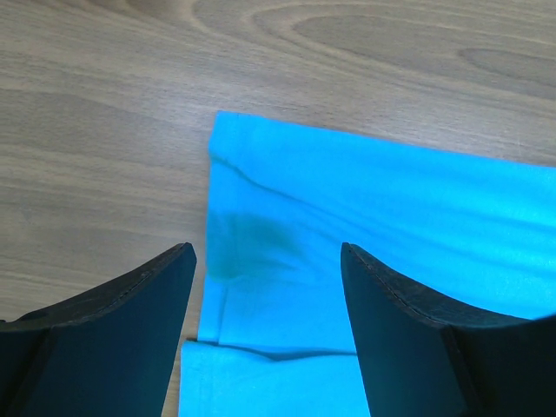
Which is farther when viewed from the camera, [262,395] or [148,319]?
[262,395]

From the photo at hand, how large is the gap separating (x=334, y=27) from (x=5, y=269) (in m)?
0.246

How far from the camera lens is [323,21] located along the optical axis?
7.43 inches

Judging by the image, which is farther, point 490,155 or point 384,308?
point 490,155

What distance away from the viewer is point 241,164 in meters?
0.199

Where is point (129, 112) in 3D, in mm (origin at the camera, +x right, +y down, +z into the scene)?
(-87, -58, 195)

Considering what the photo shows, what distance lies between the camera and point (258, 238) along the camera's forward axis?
207 mm

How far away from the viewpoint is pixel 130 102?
19.4 centimetres

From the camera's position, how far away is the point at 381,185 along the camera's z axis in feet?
0.666

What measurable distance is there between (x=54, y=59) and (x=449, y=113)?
22.9cm

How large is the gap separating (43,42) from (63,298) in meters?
0.152

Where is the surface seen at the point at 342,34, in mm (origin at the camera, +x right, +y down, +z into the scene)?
(35, -101, 190)

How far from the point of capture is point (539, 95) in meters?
0.197

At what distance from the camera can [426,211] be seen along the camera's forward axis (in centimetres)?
20.6

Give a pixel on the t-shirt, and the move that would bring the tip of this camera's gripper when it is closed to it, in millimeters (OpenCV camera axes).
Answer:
(391, 216), offset (73, -14, 57)

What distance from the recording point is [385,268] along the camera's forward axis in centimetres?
10.9

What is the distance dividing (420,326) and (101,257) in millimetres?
199

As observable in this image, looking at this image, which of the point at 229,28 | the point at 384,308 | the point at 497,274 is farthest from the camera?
the point at 497,274
